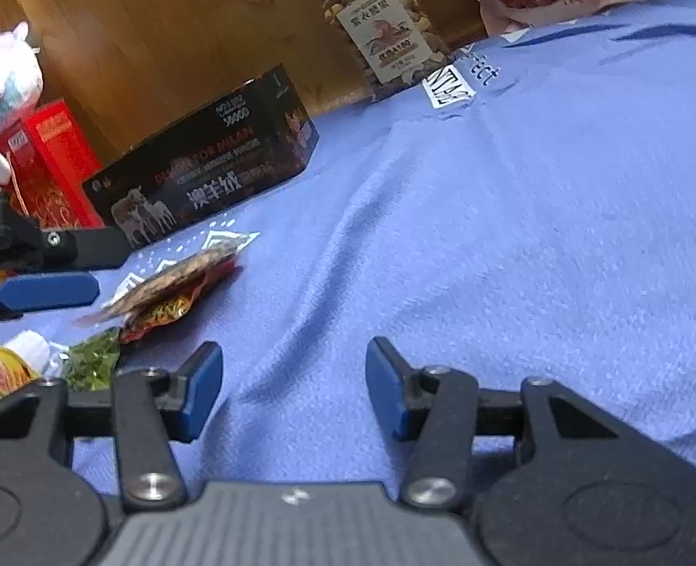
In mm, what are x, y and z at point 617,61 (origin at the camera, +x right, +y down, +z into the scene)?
(181, -138, 246)

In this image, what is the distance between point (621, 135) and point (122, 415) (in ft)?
0.73

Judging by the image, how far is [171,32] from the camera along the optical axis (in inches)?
17.42

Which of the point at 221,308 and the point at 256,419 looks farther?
the point at 221,308

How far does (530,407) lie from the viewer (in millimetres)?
81

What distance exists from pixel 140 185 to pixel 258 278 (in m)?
0.18

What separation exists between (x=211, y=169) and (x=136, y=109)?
0.25 meters

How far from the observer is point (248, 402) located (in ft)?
0.53

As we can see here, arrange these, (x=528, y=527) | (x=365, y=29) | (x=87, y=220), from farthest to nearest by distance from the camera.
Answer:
(x=87, y=220), (x=365, y=29), (x=528, y=527)

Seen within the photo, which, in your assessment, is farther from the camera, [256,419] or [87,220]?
[87,220]

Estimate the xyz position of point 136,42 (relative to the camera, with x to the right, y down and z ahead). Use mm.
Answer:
(-241, -278, 454)

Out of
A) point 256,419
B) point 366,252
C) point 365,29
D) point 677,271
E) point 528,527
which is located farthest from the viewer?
point 365,29

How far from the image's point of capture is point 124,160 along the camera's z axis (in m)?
0.34

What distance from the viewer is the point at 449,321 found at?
6.09 inches

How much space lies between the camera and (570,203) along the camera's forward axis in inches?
6.72

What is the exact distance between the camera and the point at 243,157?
13.37 inches

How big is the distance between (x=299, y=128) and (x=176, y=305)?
8.93 inches

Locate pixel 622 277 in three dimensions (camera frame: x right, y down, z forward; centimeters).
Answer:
(8.8, 0.0, 13.1)

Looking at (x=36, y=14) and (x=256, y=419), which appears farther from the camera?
(x=36, y=14)

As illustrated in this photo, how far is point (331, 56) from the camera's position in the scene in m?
0.44

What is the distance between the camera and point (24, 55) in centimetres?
43.2

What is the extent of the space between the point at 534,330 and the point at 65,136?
576mm

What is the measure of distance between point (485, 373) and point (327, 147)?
29.6cm
